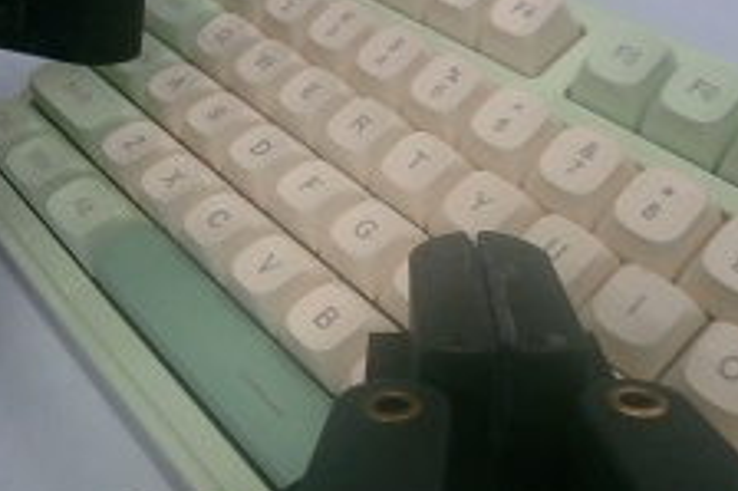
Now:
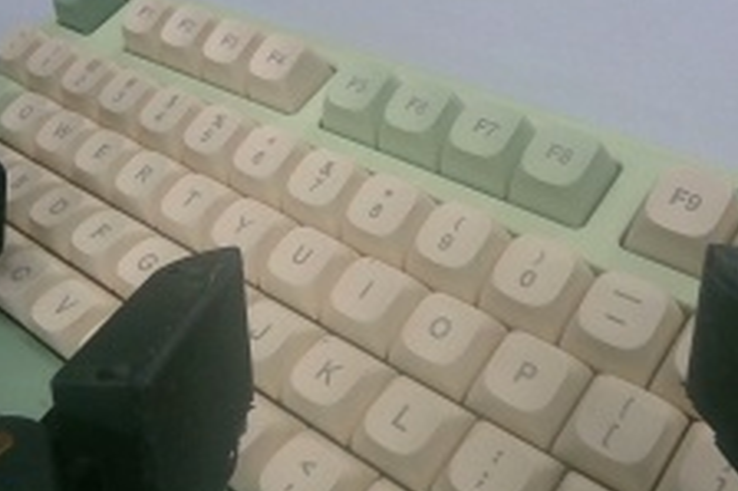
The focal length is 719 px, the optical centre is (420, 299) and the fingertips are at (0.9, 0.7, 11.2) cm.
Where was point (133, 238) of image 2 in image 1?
[347, 199]
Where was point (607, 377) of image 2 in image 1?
out of view
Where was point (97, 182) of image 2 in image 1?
[304, 126]
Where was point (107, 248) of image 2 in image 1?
[317, 205]
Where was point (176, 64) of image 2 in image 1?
[393, 1]
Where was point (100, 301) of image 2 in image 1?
[307, 265]
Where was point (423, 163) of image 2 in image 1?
[696, 158]
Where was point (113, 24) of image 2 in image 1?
out of view
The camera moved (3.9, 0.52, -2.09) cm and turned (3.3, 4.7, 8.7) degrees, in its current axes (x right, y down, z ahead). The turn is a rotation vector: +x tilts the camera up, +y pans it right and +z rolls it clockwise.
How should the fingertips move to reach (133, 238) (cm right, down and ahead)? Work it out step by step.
Same point in image 1: (347, 199)
Lens distortion: small
Corrected for the turn = (347, 199) rotated by (-3.3, -4.7, -8.7) degrees = (276, 257)
Parallax in x = 276 - 133 = 143 px
Pixels from centre = 276 - 420 = -144 px
Depth = (focal length · move right - pixels from centre · move ahead) / parallax = (719 · 3.9 - (-144) · (-2.09)) / 143 = (2804.1 - 300.96) / 143 = 2503.14 / 143 = 17.5 cm
Right of the camera = (x - centre x) · depth / focal length = (133 - 420) · 17.5 / 719 = -7.0 cm
Down from the camera = (y - centre y) · depth / focal length = (238 - 299) · 17.5 / 719 = -1.5 cm
Offset = (right, down, depth) - fingertips = (-7.0, -1.5, 17.5) - (0.9, 0.7, 11.2) = (-7.9, -2.2, 6.3) cm
Between the fingers? no
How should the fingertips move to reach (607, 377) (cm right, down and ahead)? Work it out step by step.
Same point in image 1: out of view, so can't triangulate
Estimated depth ≈ 12.8 cm
Right of the camera = (x - centre x) · depth / focal length = (607 - 420) · 12.8 / 719 = 3.3 cm
Down from the camera = (y - centre y) · depth / focal length = (377 - 299) · 12.8 / 719 = 1.4 cm
Offset = (right, down, depth) - fingertips = (3.3, 1.4, 12.8) - (0.9, 0.7, 11.2) = (2.4, 0.7, 1.6) cm
Between the fingers? maybe
